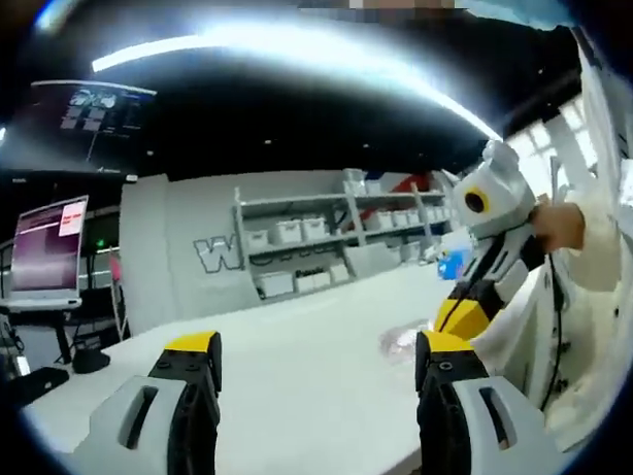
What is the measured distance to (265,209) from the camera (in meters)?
2.805

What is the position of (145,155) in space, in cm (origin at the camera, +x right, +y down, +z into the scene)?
(-226.6, -110.1, 210.0)

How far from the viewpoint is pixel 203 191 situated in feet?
9.451

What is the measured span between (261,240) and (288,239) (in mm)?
331

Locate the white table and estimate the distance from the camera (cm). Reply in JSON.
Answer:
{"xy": [313, 403], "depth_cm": 14.6}

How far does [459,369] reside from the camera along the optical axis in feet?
0.206

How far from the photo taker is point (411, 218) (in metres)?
3.564

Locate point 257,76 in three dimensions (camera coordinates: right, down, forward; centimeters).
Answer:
(-62.8, -169.5, 179.3)

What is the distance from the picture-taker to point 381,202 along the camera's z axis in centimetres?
367.9

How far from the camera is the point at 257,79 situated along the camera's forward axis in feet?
6.022

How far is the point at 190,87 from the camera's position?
1.587 metres

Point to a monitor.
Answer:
(48, 246)

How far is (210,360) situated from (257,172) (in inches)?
141.89

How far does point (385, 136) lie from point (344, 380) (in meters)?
3.834

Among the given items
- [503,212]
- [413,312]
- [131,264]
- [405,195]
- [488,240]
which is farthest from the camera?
[405,195]

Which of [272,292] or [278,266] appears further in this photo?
[278,266]

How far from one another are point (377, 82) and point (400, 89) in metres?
0.388

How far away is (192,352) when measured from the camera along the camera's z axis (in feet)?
0.263
